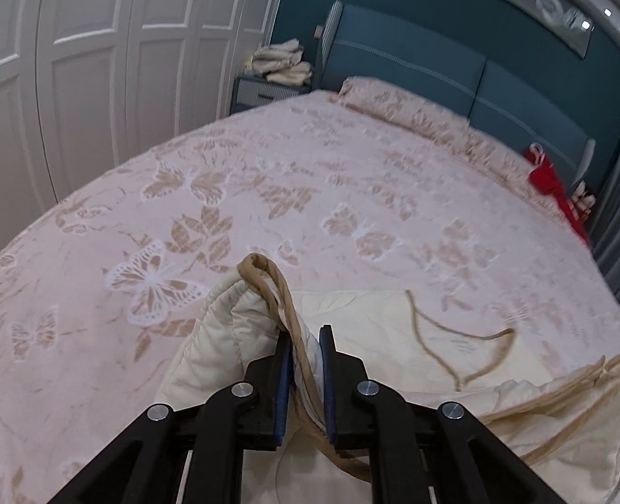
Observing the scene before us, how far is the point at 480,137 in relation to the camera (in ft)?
3.677

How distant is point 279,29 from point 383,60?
2.646ft

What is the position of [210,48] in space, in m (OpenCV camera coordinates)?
(-0.511, -1.084, 1.115)

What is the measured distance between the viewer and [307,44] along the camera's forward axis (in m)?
1.486

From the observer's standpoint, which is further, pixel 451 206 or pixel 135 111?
pixel 135 111

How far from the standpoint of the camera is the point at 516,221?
0.742 meters

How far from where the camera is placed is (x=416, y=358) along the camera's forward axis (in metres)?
0.265

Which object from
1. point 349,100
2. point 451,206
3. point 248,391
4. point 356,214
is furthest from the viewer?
point 349,100

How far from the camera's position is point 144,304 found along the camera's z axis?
24.1 cm

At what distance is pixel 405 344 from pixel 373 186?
385 millimetres

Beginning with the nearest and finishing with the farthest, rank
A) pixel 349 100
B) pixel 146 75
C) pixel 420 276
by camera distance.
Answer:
pixel 420 276, pixel 146 75, pixel 349 100

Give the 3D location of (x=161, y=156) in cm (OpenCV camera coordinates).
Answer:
(-27.5, -18.0, 44.6)

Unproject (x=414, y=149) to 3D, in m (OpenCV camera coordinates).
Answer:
(0.383, -0.379, 0.925)

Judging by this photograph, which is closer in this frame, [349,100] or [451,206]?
[451,206]

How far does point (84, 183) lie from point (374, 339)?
1139mm

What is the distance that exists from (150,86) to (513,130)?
6.291 feet

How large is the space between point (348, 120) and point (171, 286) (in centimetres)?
93.3

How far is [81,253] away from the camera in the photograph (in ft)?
0.834

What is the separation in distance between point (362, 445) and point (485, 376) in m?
0.286

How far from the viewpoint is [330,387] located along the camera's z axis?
0.079m

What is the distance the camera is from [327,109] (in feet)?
3.392

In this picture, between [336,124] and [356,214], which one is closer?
[356,214]

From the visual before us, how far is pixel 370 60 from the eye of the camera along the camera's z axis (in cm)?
128.6
